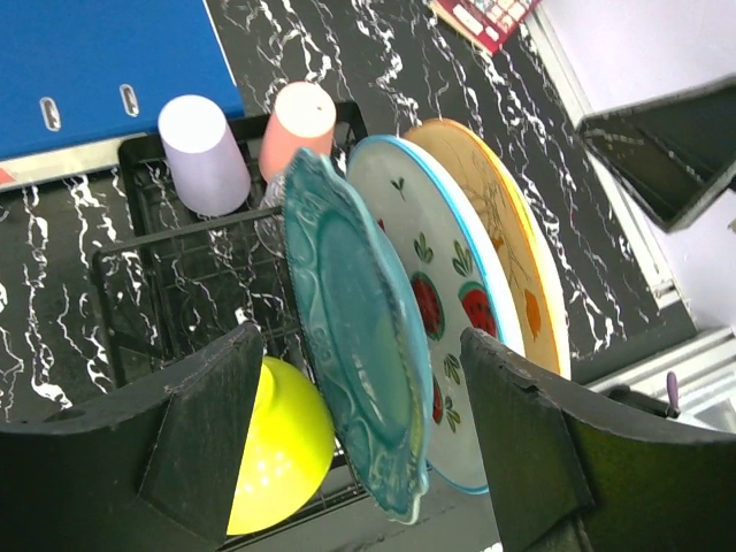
Q: Would the fingertips go beyond being level with the plate at (357, 304) if the gripper moved 100 millimeters the way it points?
A: Yep.
Q: Please state whether the salmon-pink cup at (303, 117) is down or up from the bowl at (290, 443) in the image frame.
A: Up.
Q: which way from the jaws is the salmon-pink cup in the image, right or left?
A: Left.
Q: Looking at the bowl at (290, 443), would the salmon-pink cup have to come closer to the camera or go farther from it to end up there?
A: Closer.
Q: Quick one: left or right to line the gripper up with the bowl at (290, 443)?
A: Left.
Q: Considering only the image's vertical axis, to reach the plate at (357, 304), which way does the salmon-pink cup need to move?
A: Down.
